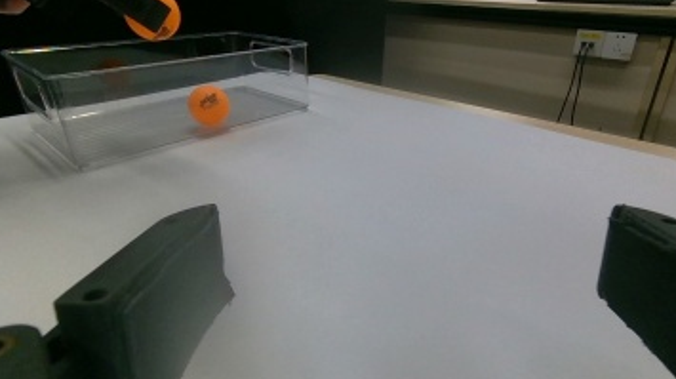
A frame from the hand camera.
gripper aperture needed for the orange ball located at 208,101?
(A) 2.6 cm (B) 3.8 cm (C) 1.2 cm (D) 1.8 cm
B
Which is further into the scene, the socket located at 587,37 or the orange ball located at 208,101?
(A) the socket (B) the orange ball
A
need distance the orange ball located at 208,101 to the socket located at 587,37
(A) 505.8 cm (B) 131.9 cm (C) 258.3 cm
B
